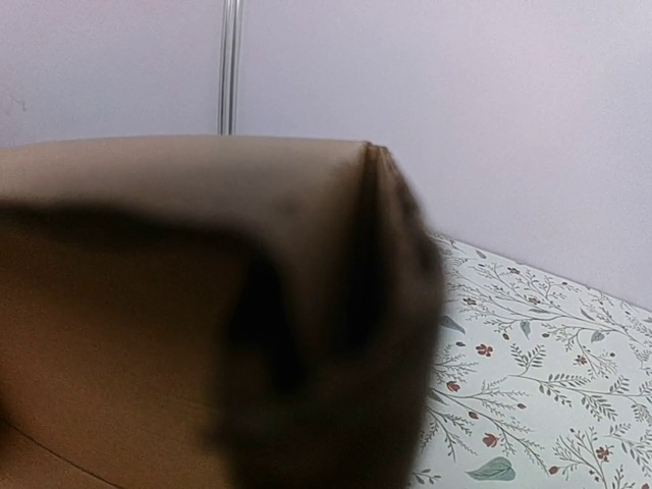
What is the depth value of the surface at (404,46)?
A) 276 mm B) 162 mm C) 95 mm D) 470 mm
D)
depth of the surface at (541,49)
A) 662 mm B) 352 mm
B)
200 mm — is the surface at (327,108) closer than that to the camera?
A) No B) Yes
A)
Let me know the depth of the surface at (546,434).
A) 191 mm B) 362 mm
A)
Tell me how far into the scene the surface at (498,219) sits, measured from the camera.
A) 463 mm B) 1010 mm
A)
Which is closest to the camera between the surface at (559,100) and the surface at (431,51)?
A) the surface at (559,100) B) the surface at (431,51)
A)
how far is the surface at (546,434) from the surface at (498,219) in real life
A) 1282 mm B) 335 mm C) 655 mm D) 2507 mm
B)
